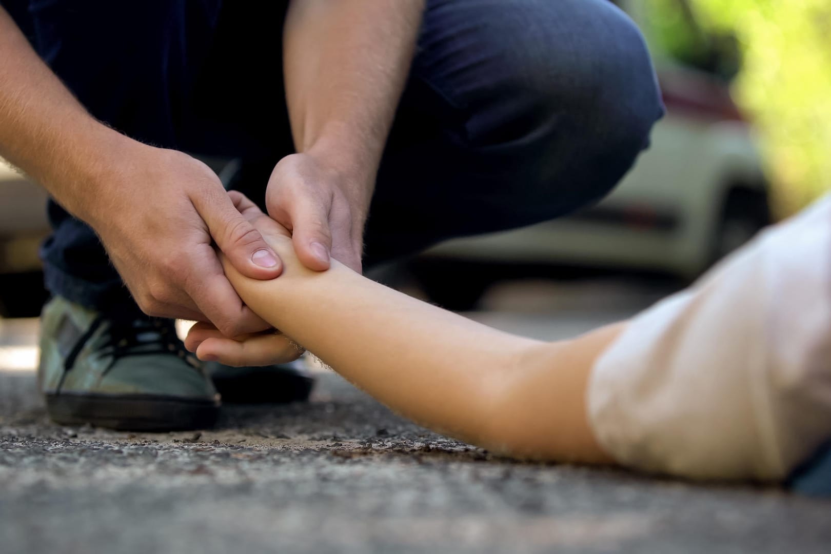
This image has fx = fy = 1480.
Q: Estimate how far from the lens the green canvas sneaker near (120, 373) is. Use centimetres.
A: Roughly 106.8cm from the viewpoint.
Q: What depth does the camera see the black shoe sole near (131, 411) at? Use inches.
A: Somewhere near 41.5in.
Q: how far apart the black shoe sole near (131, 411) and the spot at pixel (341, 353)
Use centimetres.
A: Roughly 24.4cm in a straight line.
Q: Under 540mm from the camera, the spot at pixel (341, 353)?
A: no
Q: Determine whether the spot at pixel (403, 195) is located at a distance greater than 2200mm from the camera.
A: no
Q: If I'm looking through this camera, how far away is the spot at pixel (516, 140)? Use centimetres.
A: 118.4cm from the camera.
